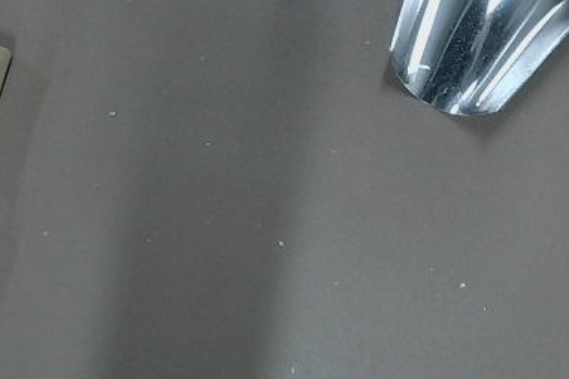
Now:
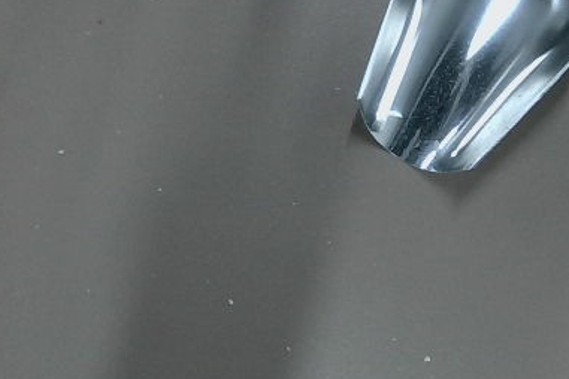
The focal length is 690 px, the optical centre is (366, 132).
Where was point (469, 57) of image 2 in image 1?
[491, 7]
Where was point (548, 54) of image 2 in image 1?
[565, 1]
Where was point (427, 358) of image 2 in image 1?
[462, 285]
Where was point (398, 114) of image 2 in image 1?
[426, 66]
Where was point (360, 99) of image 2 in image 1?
[392, 52]
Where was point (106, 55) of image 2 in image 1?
[148, 21]
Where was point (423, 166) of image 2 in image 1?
[452, 111]
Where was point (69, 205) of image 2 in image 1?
[124, 163]
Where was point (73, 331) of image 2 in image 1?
[138, 278]
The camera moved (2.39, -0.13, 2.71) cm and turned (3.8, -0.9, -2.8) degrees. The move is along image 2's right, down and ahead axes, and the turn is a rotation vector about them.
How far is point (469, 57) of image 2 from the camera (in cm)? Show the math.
Same point in image 1: (491, 7)
Lens distortion: small
With the camera's turn undone = (491, 7) rotated by (-3.8, 0.9, 2.8) degrees = (506, 60)
Parallax in x = 506 − 469 = 37 px
Pixels from centre = 506 − 366 = 140 px
Depth = (focal length × move right − pixels from centre × move ahead) / parallax = (690 × 2.39 − 140 × 2.71) / 37 = (1649.1 − 379.4) / 37 = 1269.7 / 37 = 34.3 cm
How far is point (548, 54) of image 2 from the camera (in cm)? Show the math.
Same point in image 1: (565, 1)
Lens distortion: small
With the camera's turn undone = (565, 1) rotated by (-3.8, 0.9, 2.8) degrees = (580, 57)
Parallax in x = 580 − 548 = 32 px
Pixels from centre = 580 − 366 = 214 px
Depth = (focal length × move right − pixels from centre × move ahead) / parallax = (690 × 2.39 − 214 × 2.71) / 32 = (1649.1 − 579.94) / 32 = 1069.16 / 32 = 33.4 cm
